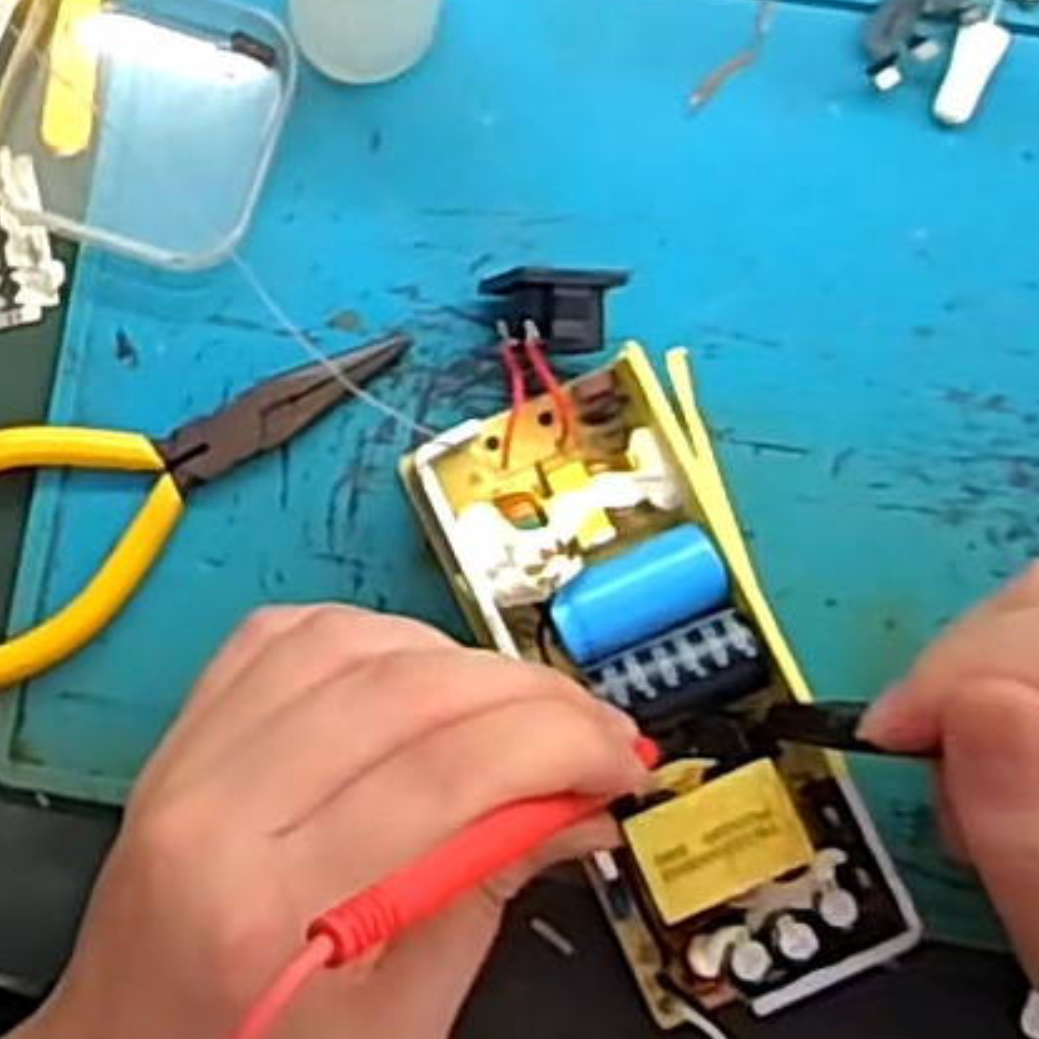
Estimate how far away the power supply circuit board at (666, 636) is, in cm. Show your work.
Opposite edges: (524, 395), (808, 1002)
Real size: about 14.3 cm
Size in the image = sqrt((808 - 524)^2 + (1002 - 395)^2) = 670 px
Focal length: about 1480 px
Depth = focal length * real size / size in the image = 1480 * 14.3 / 670 = 31.6 cm
